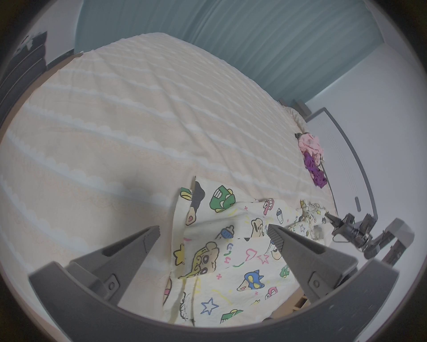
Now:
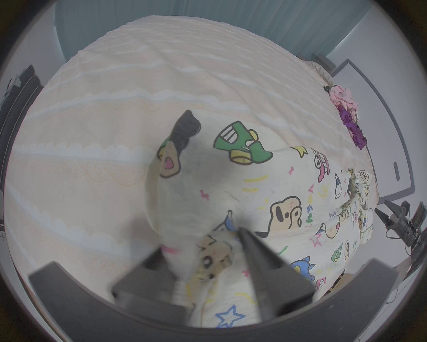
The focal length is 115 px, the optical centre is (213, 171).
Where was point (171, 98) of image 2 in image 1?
[177, 156]
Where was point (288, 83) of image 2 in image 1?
[262, 139]
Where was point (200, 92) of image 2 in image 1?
[197, 154]
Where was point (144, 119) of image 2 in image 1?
[158, 172]
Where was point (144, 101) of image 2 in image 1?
[158, 155]
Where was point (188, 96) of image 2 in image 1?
[189, 156]
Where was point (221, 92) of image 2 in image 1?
[211, 154]
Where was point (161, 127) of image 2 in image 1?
[171, 181]
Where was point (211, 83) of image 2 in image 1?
[205, 145]
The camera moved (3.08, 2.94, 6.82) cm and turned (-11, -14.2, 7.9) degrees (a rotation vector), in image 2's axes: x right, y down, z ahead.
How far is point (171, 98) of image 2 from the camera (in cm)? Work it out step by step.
Same point in image 1: (177, 156)
Lens distortion: too large to triangulate
Depth by eye ≈ 11.3 cm
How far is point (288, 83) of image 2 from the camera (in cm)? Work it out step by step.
Same point in image 1: (262, 139)
Lens distortion: too large to triangulate
Depth by eye ≈ 22.9 cm
